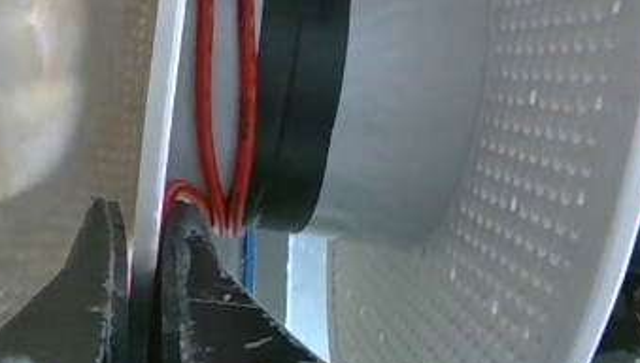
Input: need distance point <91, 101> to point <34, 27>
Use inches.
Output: Close to 1.5 in.
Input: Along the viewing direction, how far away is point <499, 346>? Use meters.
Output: Close to 0.157 m.
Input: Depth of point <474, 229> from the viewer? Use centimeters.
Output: Depth: 17.4 cm.
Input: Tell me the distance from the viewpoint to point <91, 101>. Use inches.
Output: I'd say 9.6 in.
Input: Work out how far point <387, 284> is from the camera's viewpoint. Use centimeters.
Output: Close to 20.3 cm.
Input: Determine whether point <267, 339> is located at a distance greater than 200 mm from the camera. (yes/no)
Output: no
